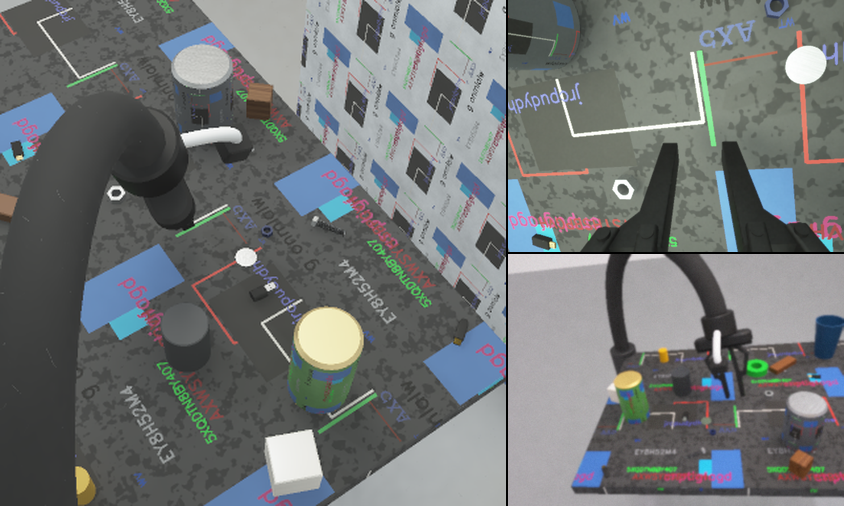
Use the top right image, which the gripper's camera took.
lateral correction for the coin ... right: 2.8 inches
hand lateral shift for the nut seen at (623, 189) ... left: 2.9 inches
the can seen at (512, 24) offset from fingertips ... left: 4.3 inches, then up: 2.8 inches, then forward: 1.1 inches
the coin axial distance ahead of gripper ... 1.3 inches
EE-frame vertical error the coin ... up: 1.8 inches
